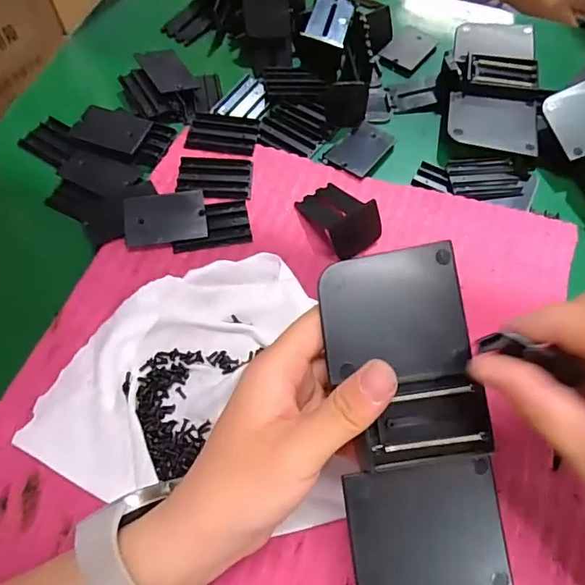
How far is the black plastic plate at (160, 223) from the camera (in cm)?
34.0
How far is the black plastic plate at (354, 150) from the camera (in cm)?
39.3
